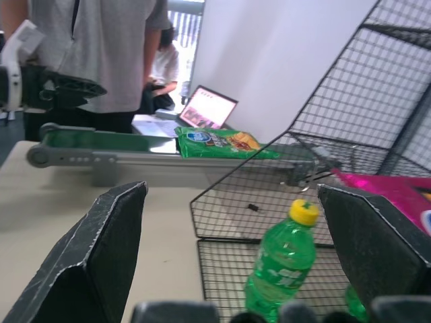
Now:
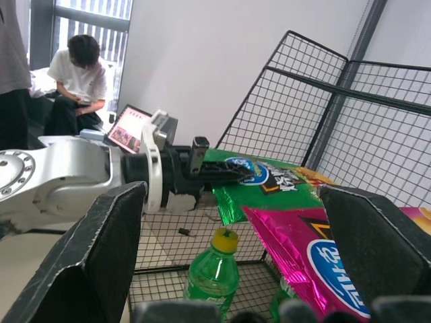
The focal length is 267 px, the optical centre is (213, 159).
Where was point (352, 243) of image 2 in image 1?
on the gripper
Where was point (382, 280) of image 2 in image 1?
on the gripper
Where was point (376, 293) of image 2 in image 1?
on the gripper
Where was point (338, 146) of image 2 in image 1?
out of view
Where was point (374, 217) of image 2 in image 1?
on the gripper
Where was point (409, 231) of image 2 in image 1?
on the gripper
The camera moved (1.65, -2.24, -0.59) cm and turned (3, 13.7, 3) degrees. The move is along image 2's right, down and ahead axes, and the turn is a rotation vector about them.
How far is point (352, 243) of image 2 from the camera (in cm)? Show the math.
In image 1: it moves with the camera, so can't triangulate
Depth by eye ≈ 8.0 cm
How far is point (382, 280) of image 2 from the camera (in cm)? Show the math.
In image 1: it moves with the camera, so can't triangulate
Depth by eye ≈ 6.8 cm
